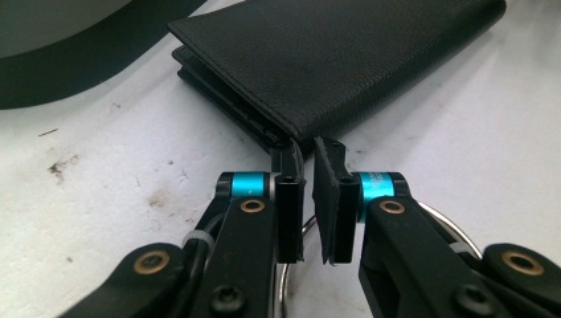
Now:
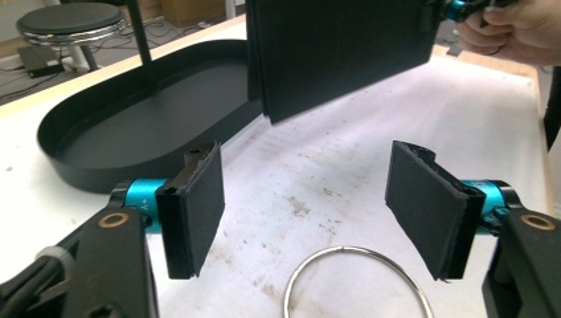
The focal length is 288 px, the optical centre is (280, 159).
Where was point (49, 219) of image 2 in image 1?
out of view
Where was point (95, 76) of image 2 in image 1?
out of view
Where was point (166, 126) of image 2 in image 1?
out of view
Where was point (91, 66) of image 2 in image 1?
out of view
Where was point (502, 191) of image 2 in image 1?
on the gripper
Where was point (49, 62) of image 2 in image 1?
out of view
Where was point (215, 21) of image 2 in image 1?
out of view
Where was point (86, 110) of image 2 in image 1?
out of view
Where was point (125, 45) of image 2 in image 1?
out of view
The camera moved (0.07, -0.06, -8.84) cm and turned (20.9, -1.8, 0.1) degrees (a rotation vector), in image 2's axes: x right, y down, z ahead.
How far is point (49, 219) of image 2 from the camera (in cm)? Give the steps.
Match in image 1: out of view, so can't triangulate
Depth ~ 21.8 cm
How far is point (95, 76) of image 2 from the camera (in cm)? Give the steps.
Match in image 1: out of view, so can't triangulate
Depth ~ 42.9 cm
